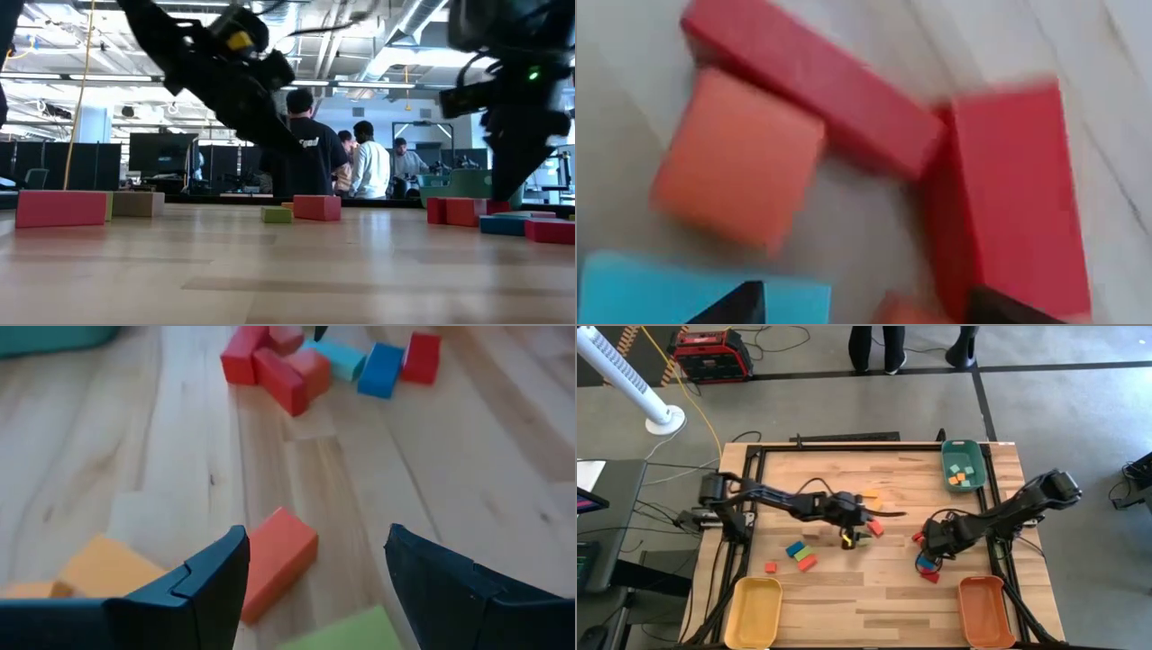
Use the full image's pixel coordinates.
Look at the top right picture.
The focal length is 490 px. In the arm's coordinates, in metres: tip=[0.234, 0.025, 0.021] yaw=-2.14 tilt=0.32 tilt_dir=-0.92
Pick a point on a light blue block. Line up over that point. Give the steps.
Light blue block: at (654, 302)
Where the gripper would land: (848, 278)
Error right in the picture ~ -0.051 m
Error up in the picture ~ -0.002 m
Picture right, in the arm's axes = (cos(yaw), sin(yaw)) = (cos(-2.14), sin(-2.14)) = (-0.539, -0.842)
Picture up, in the arm's axes = (-sin(yaw), cos(yaw)) = (0.842, -0.539)
Move = error right * picture right + error up * picture up = -0.051 * (-0.539, -0.842) + (-0.002) * (0.842, -0.539) = (0.026, 0.044) m
Goal = tip + move = (0.234, 0.025) + (0.026, 0.044) = (0.260, 0.069) m
Distance to move = sqrt(0.026**2 + 0.044**2) = 0.051 m
Lined up to begin with (within 0.02 m)? 0.051 >= 0.02, so no
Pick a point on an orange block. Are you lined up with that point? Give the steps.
Orange block: at (736, 157)
Where the gripper would land: (848, 278)
Error right in the picture ~ -0.030 m
Error up in the picture ~ 0.032 m
Picture right, in the arm's axes = (cos(yaw), sin(yaw)) = (cos(-2.14), sin(-2.14)) = (-0.539, -0.842)
Picture up, in the arm's axes = (-sin(yaw), cos(yaw)) = (0.842, -0.539)
Move = error right * picture right + error up * picture up = -0.030 * (-0.539, -0.842) + 0.032 * (0.842, -0.539) = (0.043, 0.008) m
Goal = tip + move = (0.234, 0.025) + (0.043, 0.008) = (0.277, 0.033) m
Distance to move = sqrt(0.043**2 + 0.008**2) = 0.044 m
Lined up (within 0.02 m)? 0.044 >= 0.02, so no
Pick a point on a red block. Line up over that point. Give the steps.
Red block: at (1007, 193)
Where the gripper would land: (848, 278)
Error right in the picture ~ 0.032 m
Error up in the picture ~ 0.025 m
Picture right, in the arm's axes = (cos(yaw), sin(yaw)) = (cos(-2.14), sin(-2.14)) = (-0.539, -0.842)
Picture up, in the arm's axes = (-sin(yaw), cos(yaw)) = (0.842, -0.539)
Move = error right * picture right + error up * picture up = 0.032 * (-0.539, -0.842) + 0.025 * (0.842, -0.539) = (0.004, -0.040) m
Goal = tip + move = (0.234, 0.025) + (0.004, -0.040) = (0.238, -0.015) m
Distance to move = sqrt(0.004**2 + (-0.040)**2) = 0.040 m
Lined up to begin with (within 0.02 m)? 0.040 >= 0.02, so no
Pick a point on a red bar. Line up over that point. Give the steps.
Red bar: at (809, 74)
Where the gripper would land: (848, 278)
Error right in the picture ~ -0.015 m
Error up in the picture ~ 0.050 m
Picture right, in the arm's axes = (cos(yaw), sin(yaw)) = (cos(-2.14), sin(-2.14)) = (-0.539, -0.842)
Picture up, in the arm's axes = (-sin(yaw), cos(yaw)) = (0.842, -0.539)
Move = error right * picture right + error up * picture up = -0.015 * (-0.539, -0.842) + 0.050 * (0.842, -0.539) = (0.050, -0.014) m
Goal = tip + move = (0.234, 0.025) + (0.050, -0.014) = (0.284, 0.011) m
Distance to move = sqrt(0.050**2 + (-0.014)**2) = 0.052 m
Lined up to begin with (within 0.02 m)? 0.052 >= 0.02, so no
